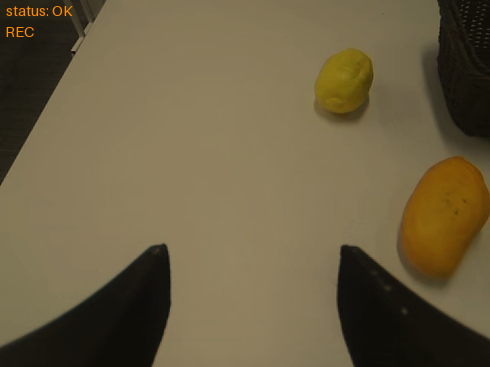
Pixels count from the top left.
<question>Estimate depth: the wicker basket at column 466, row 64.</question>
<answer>38.3 cm.</answer>
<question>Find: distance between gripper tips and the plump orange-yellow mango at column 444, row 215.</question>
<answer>27.4 cm.</answer>
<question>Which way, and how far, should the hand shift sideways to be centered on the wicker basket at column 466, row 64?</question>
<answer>Right 21.8 cm.</answer>
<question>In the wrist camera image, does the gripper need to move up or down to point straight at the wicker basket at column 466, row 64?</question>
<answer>Up.</answer>
